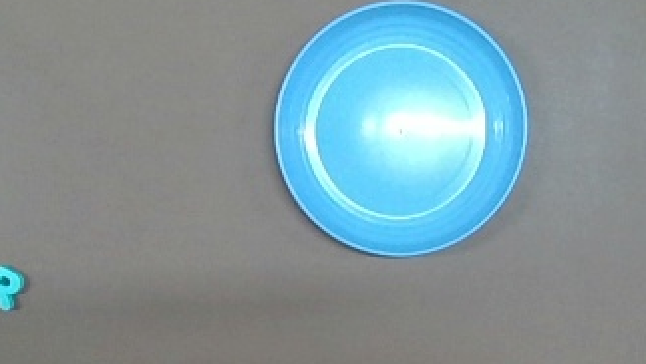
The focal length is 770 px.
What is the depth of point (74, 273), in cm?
65.1
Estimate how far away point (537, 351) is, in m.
0.645
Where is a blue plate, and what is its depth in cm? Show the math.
Location: (400, 114)
Opposite edges: (400, 0), (400, 255)
Apparent size = 255 - 0 = 255 px
Actual size: about 19.8 cm
Depth = focal length * actual size / apparent size = 770 * 19.8 / 255 = 59.8 cm
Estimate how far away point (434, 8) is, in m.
0.592
